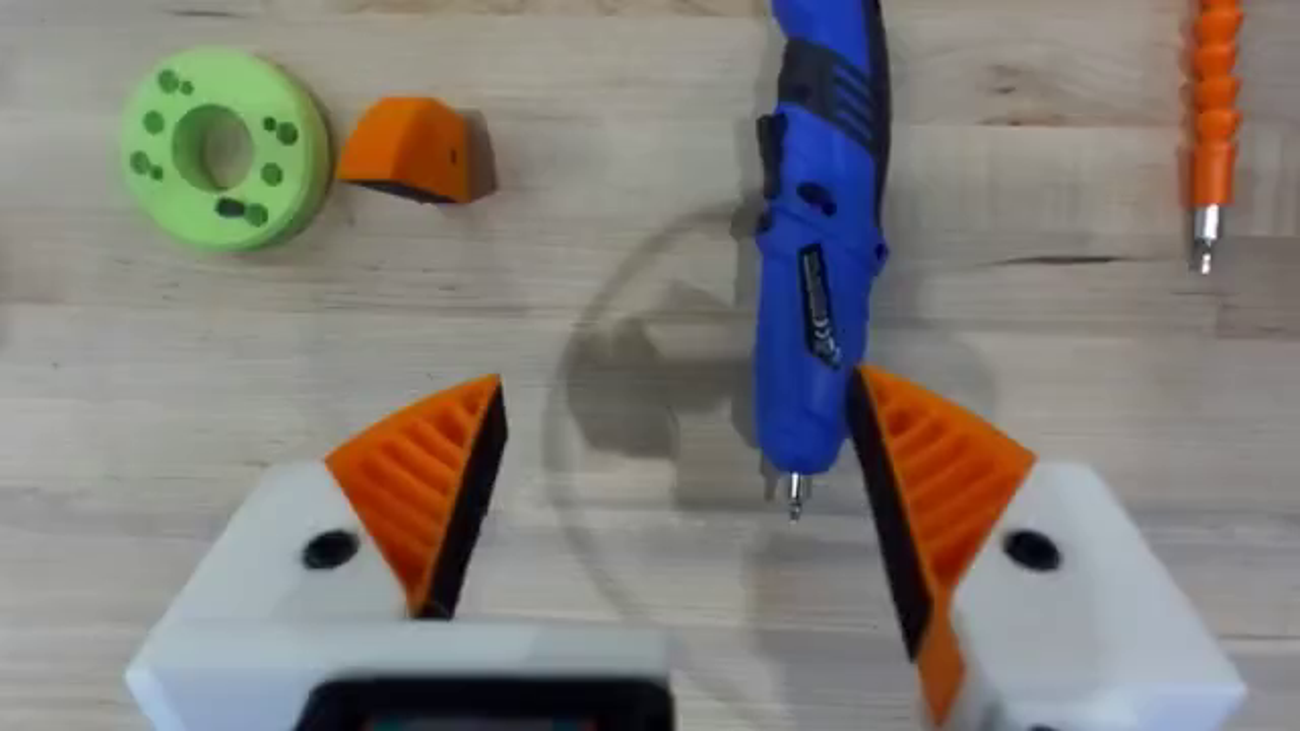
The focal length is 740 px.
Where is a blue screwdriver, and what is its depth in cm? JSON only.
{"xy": [825, 242], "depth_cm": 29.9}
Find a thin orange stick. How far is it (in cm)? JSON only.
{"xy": [1213, 122], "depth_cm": 31.3}
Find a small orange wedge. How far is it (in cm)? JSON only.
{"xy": [407, 151], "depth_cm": 27.3}
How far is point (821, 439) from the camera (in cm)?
30.7
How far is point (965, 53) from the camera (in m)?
0.33
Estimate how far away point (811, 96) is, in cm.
29.9
